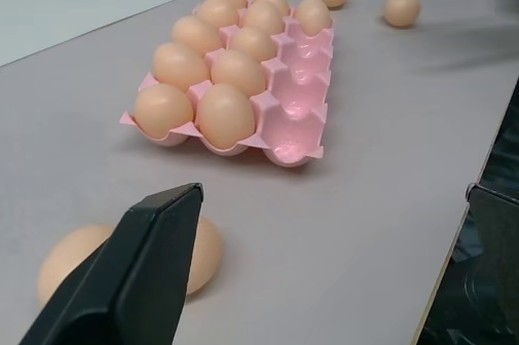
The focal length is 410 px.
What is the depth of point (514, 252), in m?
0.08
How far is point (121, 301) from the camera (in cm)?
6.1
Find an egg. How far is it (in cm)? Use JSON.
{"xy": [225, 112], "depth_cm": 26.0}
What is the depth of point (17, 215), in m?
0.23
